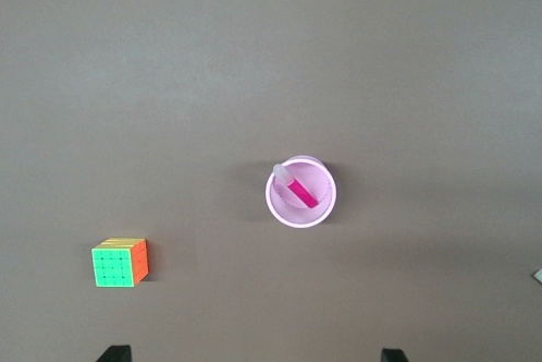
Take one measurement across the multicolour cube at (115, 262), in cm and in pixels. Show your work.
Physical size ≈ 7.8 cm
Endpoints: (93, 262), (147, 262)
Apparent size = 147 - 93 = 54 px
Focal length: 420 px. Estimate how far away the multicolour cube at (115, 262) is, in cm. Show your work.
Distance = focal length * physical size / apparent size = 420 * 7.8 / 54 = 60.7 cm
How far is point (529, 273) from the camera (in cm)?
63.5
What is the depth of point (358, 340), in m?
0.68
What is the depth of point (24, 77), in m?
0.63
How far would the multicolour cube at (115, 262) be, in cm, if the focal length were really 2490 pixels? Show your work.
Distance = focal length * physical size / apparent size = 2490 * 7.8 / 54 = 359.7 cm
